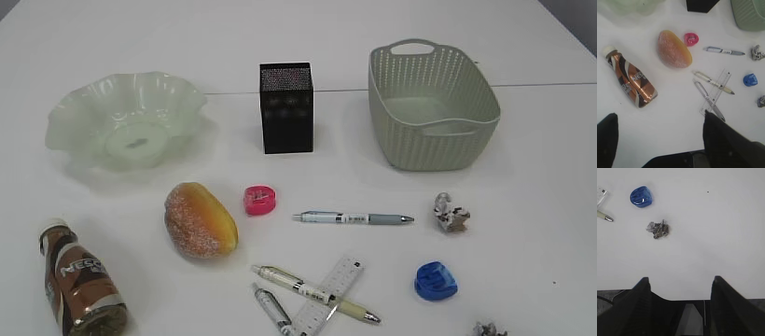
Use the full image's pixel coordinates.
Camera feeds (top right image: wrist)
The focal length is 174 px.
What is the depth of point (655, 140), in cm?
42.4
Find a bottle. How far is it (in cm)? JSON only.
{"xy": [631, 80], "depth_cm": 38.0}
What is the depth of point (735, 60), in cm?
54.9
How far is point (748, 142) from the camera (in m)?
0.082
